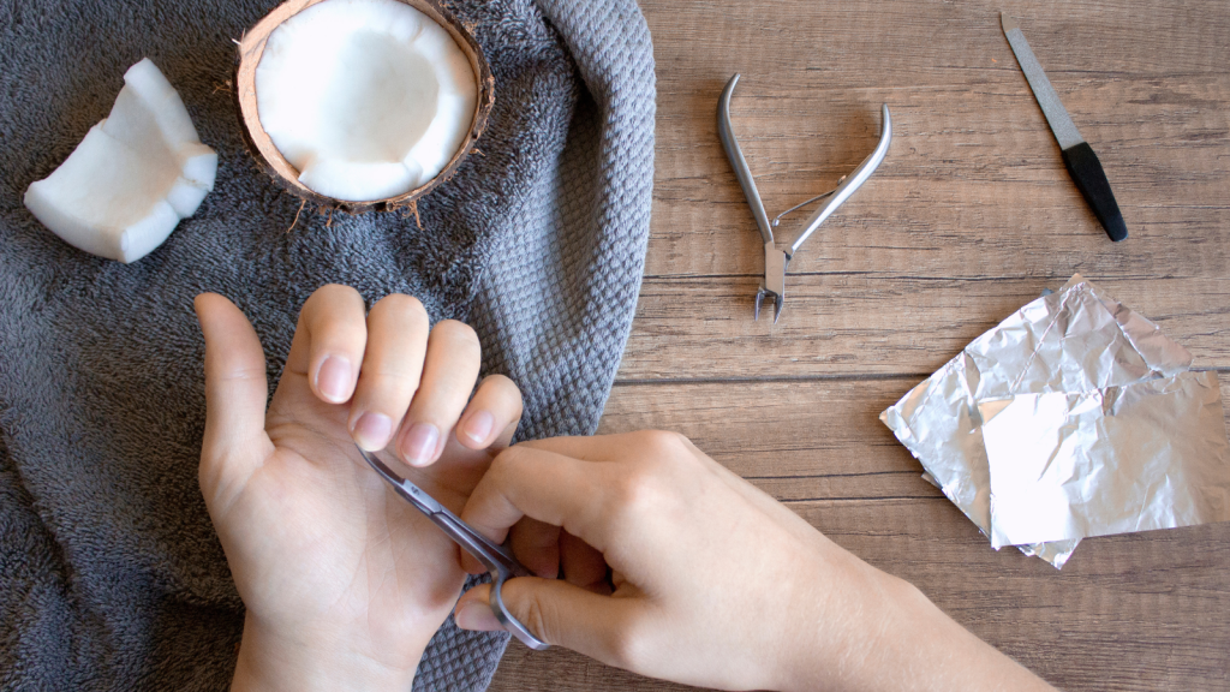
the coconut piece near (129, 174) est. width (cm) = 5.0
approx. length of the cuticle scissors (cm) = 8.6
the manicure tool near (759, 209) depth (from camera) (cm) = 36.5
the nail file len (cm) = 10.9
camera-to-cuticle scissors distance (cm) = 27.7
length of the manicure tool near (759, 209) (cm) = 10.3
